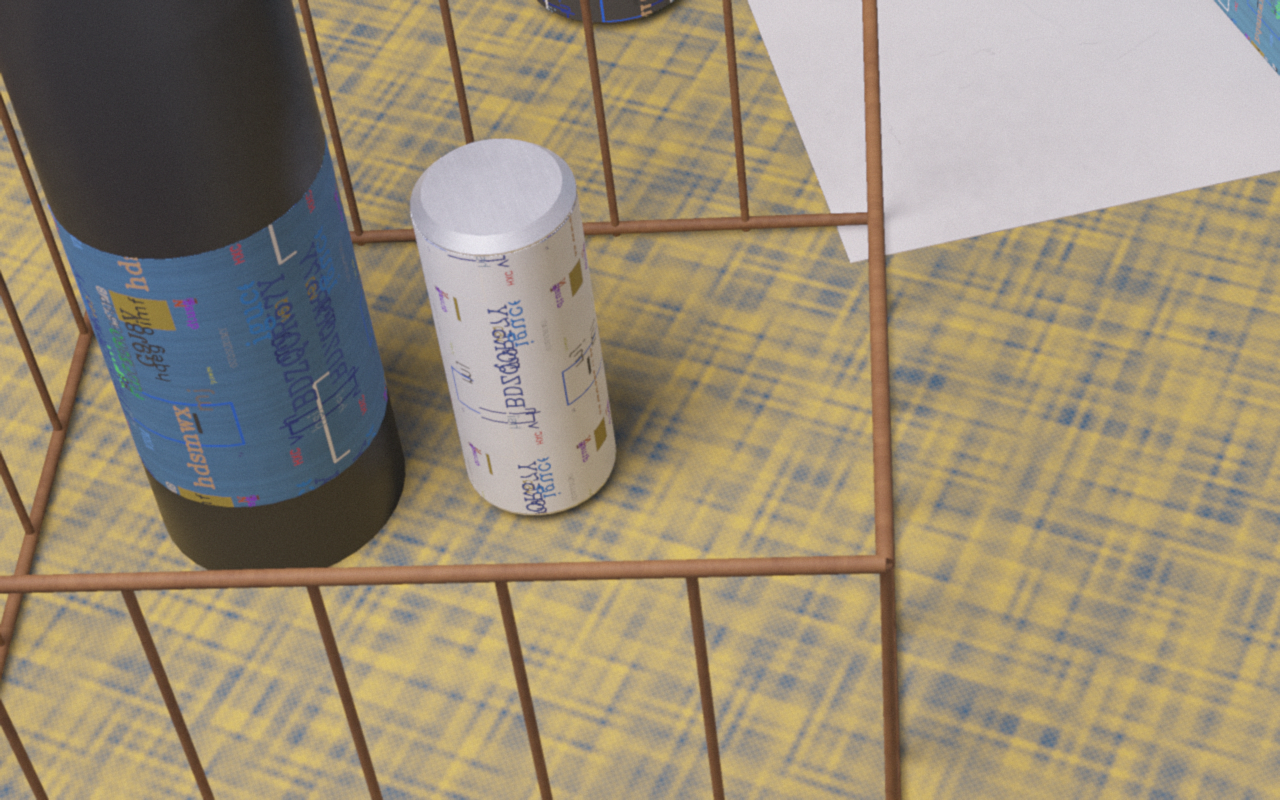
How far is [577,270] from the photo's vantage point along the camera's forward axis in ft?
2.62

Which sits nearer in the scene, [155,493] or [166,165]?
[166,165]

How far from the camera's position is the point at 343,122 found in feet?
3.35

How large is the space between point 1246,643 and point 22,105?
417mm

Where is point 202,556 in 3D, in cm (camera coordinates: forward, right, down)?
(86.1, -15.1, 5.4)

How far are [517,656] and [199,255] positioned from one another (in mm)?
167

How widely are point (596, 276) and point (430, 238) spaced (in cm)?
17.6

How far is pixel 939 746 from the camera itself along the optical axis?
2.591ft

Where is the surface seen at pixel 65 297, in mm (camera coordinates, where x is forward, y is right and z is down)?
(967, -223, -40)

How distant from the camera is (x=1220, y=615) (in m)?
0.81

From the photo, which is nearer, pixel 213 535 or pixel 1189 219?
pixel 213 535

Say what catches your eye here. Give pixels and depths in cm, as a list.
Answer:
- can (516, 323): 79.4 cm

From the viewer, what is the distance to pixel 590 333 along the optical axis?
82.3cm

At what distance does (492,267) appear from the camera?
776mm

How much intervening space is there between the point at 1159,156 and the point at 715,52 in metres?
0.19

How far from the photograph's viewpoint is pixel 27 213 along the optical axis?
39.47 inches

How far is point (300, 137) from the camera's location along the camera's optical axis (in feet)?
2.46

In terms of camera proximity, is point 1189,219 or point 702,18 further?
point 702,18
